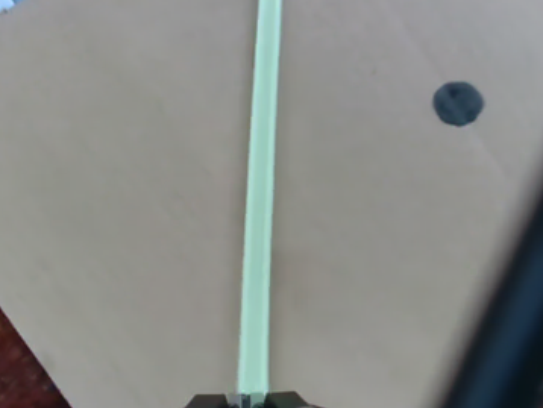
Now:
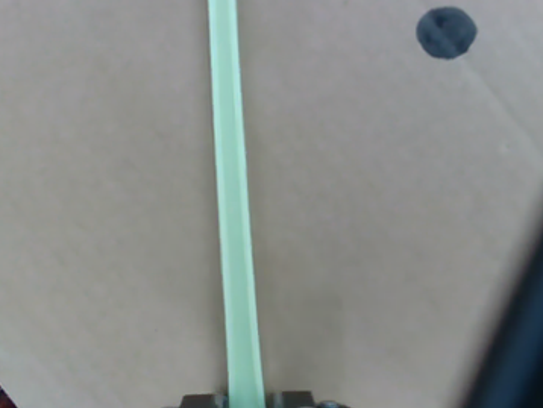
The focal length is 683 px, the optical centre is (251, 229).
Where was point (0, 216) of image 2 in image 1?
[62, 232]
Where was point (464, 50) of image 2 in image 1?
[472, 120]
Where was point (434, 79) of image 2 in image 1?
[444, 141]
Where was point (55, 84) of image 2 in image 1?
[118, 121]
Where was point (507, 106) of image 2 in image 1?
[505, 168]
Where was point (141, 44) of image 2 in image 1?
[196, 92]
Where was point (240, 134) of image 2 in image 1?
[276, 176]
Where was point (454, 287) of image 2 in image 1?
[449, 319]
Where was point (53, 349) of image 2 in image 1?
[101, 351]
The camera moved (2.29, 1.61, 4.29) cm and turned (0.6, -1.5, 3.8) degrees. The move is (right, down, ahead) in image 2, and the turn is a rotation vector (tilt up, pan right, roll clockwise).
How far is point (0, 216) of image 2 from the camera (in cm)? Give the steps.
Match in image 1: (62, 232)
Lens distortion: small
With the camera's turn undone = (62, 232) rotated by (-0.6, 1.5, -3.8) degrees = (82, 251)
Parallax in x = 82 - 0 = 82 px
Pixels from centre = 82 - 251 = -169 px
Depth = (focal length · move right - pixels from centre · move ahead) / parallax = (683 · 2.29 - (-169) · 4.29) / 82 = (1564.07 - (-725.01)) / 82 = 2289.08 / 82 = 27.9 cm
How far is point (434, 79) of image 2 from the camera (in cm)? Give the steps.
Match in image 1: (444, 141)
Lens distortion: small
With the camera's turn undone = (444, 141) rotated by (-0.6, 1.5, -3.8) degrees = (457, 134)
Parallax in y = 134 - 79 = 55 px
Pixels from centre = 134 - 229 = -95 px
Depth = (focal length · move down - pixels from centre · move ahead) / parallax = (683 · 1.61 - (-95) · 4.29) / 55 = (1099.63 - (-407.55)) / 55 = 1507.18 / 55 = 27.4 cm
